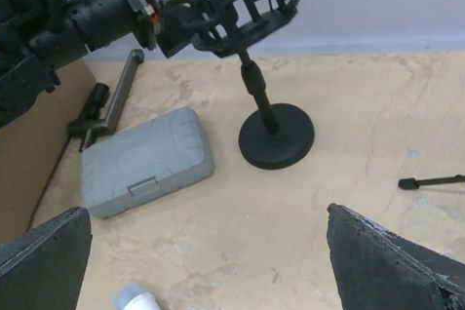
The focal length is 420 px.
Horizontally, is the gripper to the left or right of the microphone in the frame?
Right.
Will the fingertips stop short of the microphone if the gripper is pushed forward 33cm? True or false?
False.
